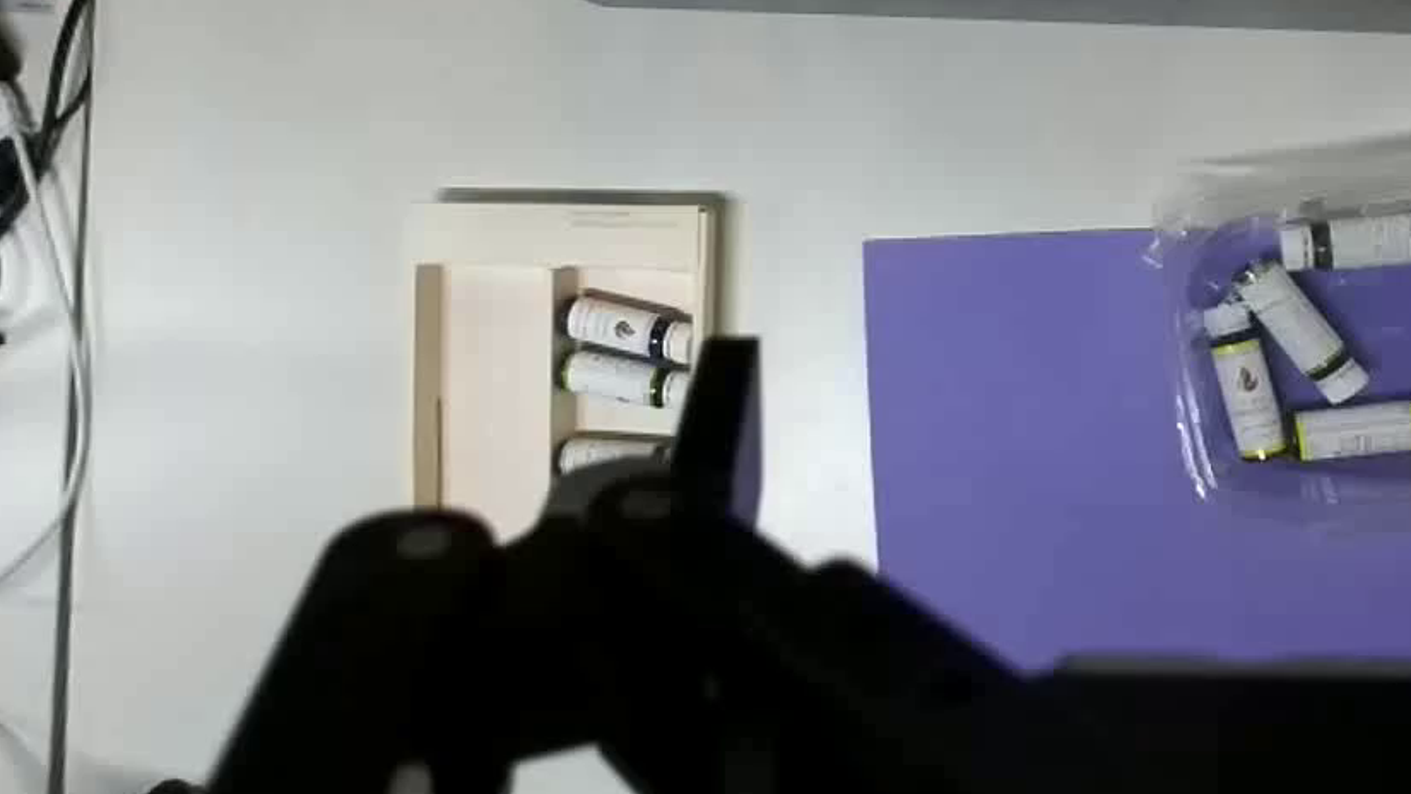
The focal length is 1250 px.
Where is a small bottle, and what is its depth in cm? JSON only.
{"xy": [1292, 319], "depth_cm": 60.7}
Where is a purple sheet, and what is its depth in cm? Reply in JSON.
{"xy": [1047, 533], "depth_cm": 66.5}
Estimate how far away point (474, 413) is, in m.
0.744
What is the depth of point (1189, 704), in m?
0.094
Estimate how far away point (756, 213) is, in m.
0.701
